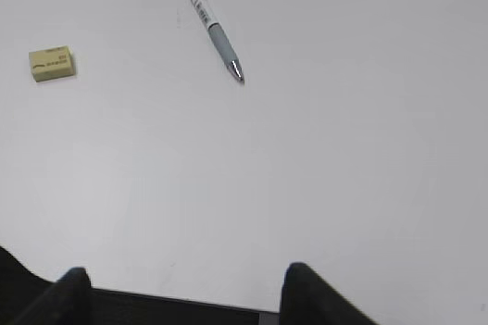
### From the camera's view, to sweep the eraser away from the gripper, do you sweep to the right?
no

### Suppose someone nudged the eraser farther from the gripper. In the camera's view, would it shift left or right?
left

